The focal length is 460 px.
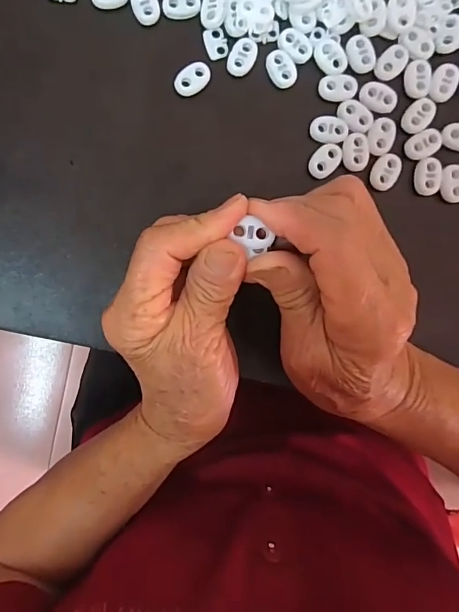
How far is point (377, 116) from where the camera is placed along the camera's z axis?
0.29 metres

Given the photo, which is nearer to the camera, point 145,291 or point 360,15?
point 145,291

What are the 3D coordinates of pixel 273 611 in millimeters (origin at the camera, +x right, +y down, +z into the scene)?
(20, 155, 252)

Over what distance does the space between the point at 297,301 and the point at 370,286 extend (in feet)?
0.11

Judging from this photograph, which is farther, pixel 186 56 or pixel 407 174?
pixel 407 174

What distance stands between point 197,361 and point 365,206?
103 millimetres

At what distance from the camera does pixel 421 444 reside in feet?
0.84

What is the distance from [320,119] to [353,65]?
0.126ft

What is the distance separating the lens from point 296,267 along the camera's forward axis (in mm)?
211

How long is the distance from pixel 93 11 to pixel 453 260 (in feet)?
0.88

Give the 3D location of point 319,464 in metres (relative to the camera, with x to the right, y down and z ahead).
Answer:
(0.064, 0.116, 0.365)

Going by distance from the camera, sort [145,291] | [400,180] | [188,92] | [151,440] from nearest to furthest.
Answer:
[145,291]
[151,440]
[188,92]
[400,180]

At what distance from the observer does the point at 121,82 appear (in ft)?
0.87

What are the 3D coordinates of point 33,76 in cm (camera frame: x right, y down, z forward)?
(-11.8, -13.9, 25.5)

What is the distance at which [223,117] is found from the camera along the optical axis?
0.28m

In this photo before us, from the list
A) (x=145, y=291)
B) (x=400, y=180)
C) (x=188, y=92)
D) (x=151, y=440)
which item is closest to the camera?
(x=145, y=291)

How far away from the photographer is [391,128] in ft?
0.94

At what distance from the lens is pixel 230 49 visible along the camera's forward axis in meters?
0.27

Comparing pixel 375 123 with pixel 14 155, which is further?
pixel 375 123

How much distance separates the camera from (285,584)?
10.43 inches

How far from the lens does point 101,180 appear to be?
0.27 meters

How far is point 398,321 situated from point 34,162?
0.21 metres

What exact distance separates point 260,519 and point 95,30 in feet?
1.03
